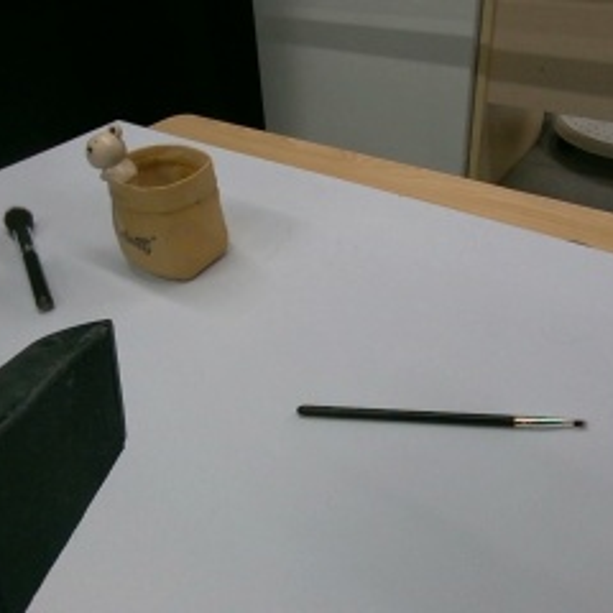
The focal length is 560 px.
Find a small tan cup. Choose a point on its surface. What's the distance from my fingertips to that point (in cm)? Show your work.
Where the fingertips would meet: pixel (369, 338), depth ≈ 11.2 cm
Small tan cup: pixel (167, 203), depth ≈ 37.0 cm
Forward = object depth − fingertip depth = 37.0 − 11.2 = 25.8 cm
Right of the fingertips ≈ -11.5 cm
Down from the fingertips ≈ -7.5 cm
Distance = √(forward² + right² + down²) = √(25.8² + (-11.5)² + (-7.5)²) = 29.2 cm
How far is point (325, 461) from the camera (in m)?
0.281
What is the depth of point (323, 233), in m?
0.451
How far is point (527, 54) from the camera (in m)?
1.361
